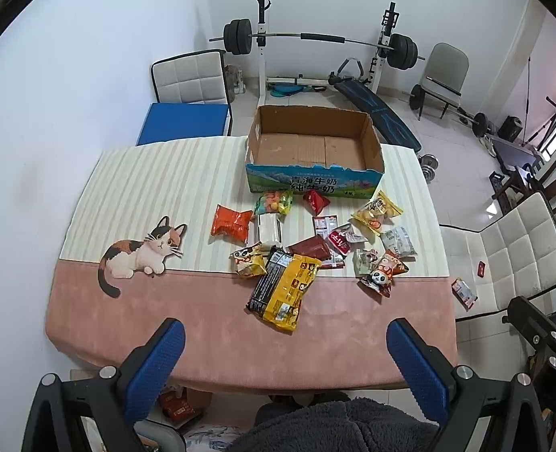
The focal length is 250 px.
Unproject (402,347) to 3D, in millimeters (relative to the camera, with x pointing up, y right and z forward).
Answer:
(-54, 57, 92)

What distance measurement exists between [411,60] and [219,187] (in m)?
1.760

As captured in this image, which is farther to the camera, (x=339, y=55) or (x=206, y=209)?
(x=339, y=55)

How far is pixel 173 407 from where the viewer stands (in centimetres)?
78.9

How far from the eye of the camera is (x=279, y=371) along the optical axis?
0.428 metres

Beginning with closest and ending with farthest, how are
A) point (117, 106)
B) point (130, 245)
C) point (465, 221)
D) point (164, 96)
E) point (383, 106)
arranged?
point (130, 245) → point (117, 106) → point (164, 96) → point (465, 221) → point (383, 106)

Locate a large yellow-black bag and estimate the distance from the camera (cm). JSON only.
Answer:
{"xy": [285, 286], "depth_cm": 50.5}

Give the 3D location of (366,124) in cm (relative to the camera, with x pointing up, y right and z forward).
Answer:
(30.0, 25.4, 64.0)

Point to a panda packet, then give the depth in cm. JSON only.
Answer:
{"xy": [381, 277], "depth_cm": 51.1}

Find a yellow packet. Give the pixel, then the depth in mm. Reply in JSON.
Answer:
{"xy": [375, 212], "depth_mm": 584}

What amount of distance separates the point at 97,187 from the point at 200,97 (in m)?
0.747

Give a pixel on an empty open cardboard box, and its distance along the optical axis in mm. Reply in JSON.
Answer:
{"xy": [315, 153], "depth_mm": 684}

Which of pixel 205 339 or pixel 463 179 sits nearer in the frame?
pixel 205 339

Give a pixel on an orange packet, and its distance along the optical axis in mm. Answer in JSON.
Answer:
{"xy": [229, 224], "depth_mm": 581}

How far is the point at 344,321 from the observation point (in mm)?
472

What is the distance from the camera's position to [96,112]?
0.676 m

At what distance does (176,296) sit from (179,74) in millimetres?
1104

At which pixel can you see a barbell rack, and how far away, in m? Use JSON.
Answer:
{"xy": [323, 38], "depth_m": 1.427}

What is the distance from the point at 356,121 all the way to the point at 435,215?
35.3 centimetres

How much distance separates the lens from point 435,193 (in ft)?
4.901

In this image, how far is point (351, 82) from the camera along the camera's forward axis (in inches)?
71.24

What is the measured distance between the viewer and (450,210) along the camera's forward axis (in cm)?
142.7

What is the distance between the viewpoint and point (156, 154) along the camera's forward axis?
28.48 inches
